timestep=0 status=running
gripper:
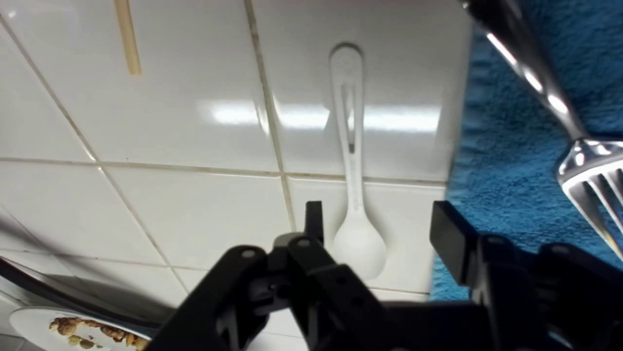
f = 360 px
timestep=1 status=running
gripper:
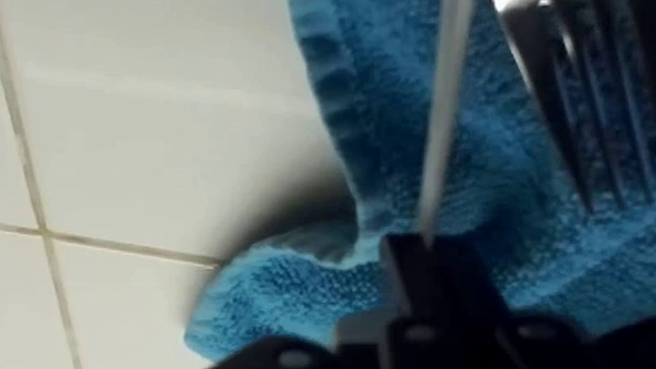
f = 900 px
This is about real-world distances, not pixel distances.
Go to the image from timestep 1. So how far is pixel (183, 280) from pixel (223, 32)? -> 3.7 inches
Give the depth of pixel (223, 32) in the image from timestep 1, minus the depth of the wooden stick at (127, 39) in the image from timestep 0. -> 1.7 inches
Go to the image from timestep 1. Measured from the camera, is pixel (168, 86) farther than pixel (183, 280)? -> no
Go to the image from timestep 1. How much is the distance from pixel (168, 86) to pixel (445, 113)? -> 2.5 inches
